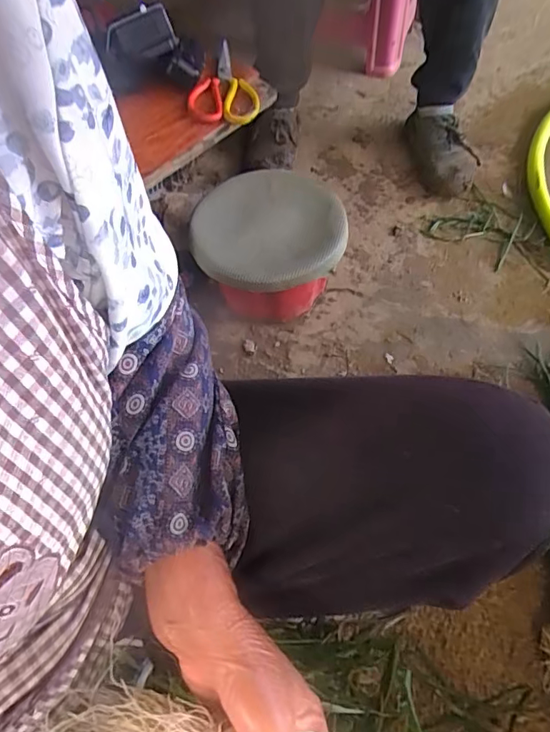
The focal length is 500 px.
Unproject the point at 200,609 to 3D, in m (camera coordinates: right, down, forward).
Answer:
(-0.044, 0.142, 0.289)

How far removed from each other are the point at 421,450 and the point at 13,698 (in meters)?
0.257

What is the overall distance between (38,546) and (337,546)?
0.524 feet

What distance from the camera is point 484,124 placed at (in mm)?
1152

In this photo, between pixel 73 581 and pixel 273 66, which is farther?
pixel 273 66

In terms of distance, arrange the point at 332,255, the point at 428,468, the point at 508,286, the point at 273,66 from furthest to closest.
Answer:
the point at 273,66
the point at 508,286
the point at 332,255
the point at 428,468

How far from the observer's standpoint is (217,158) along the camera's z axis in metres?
1.046

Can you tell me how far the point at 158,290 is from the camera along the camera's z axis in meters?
0.289

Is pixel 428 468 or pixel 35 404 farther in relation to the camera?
pixel 428 468

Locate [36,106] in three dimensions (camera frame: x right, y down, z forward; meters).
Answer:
(-0.080, -0.087, 0.168)

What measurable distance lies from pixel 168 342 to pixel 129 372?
3.5cm

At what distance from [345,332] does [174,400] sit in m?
0.564

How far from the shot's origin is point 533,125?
1117 mm

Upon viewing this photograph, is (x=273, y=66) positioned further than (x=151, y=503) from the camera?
Yes

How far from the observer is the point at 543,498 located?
253 mm

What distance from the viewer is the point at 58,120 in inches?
6.88

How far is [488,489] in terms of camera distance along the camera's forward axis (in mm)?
256

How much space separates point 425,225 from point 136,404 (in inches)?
31.53

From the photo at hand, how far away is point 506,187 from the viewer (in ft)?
3.289

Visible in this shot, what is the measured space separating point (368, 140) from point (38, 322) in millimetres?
1054

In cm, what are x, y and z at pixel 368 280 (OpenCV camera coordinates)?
(16.7, -15.5, 90.2)

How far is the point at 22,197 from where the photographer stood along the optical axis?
0.178 m

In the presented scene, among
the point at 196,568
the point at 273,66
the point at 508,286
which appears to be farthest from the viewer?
the point at 273,66
